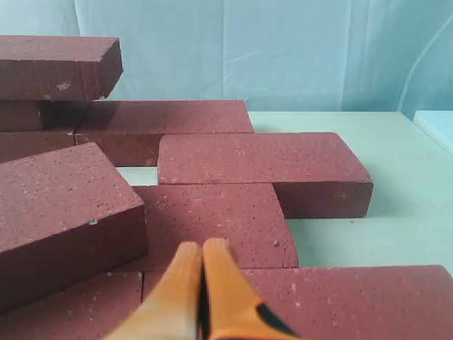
Should the end effector go left or right so it's aligned with the flat bricks located at 219,223? Answer in JSON.
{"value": "right"}
Along the line the hand is pointing, how far ahead of the fingertips does the flat bricks located at 219,223 lie in inches? Answer in JSON.
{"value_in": 8.0}
